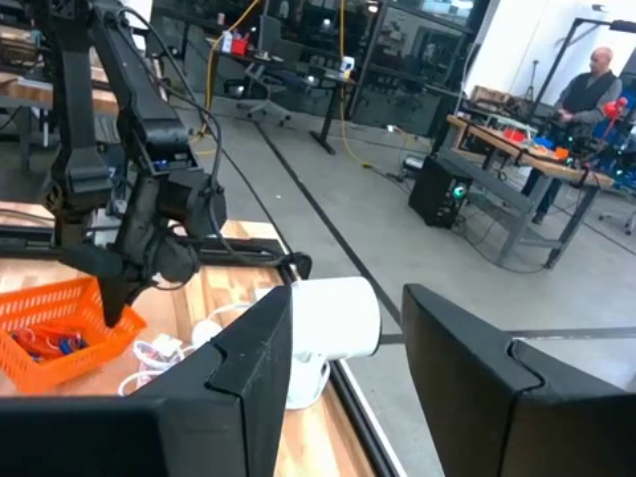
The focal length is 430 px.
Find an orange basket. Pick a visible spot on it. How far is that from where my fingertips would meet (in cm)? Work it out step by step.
Where the fingertips would meet: pixel (358, 310), depth ≈ 10.9 cm
Orange basket: pixel (60, 304), depth ≈ 54.9 cm
Forward = object depth − fingertip depth = 54.9 − 10.9 = 44.0 cm
Right of the fingertips ≈ -33.8 cm
Down from the fingertips ≈ 6.8 cm
Total distance = √(forward² + right² + down²) = √(44.0² + (-33.8)² + 6.8²) = 55.9 cm
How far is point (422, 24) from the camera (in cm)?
450.5
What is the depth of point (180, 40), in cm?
406.4
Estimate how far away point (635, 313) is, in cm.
309.3
